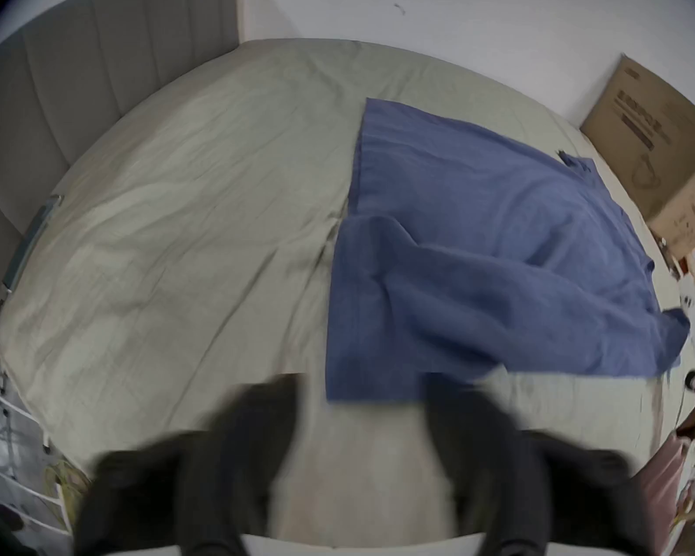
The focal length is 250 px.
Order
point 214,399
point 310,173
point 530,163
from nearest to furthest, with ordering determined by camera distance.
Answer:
point 214,399, point 310,173, point 530,163

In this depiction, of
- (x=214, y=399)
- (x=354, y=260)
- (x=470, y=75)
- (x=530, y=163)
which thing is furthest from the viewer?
(x=470, y=75)

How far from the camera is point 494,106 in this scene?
0.428m

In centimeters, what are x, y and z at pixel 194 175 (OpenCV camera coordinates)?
(-16.5, -10.8, 22.0)

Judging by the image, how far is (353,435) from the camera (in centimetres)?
13.1

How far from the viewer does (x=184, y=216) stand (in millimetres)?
193

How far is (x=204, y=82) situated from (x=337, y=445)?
648mm

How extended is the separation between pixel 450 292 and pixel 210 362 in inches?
6.79

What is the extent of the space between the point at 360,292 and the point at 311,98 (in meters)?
0.328

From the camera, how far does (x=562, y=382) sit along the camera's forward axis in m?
0.155

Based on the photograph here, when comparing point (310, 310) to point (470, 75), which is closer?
point (310, 310)

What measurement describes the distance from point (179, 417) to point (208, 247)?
0.419ft

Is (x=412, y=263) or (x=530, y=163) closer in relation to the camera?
(x=412, y=263)

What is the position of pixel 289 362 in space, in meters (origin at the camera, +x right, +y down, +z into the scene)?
(-0.037, 0.053, 0.148)

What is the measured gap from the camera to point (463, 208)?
9.06 inches

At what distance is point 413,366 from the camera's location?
15.0 centimetres

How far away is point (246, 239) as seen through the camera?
18.8 centimetres

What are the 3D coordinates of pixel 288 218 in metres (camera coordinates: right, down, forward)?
(-0.049, -0.049, 0.201)

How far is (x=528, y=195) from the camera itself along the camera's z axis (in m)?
0.263

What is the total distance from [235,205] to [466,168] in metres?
0.265

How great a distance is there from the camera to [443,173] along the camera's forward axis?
0.252 metres

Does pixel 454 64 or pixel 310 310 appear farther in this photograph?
pixel 454 64

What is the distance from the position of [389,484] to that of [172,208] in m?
0.283
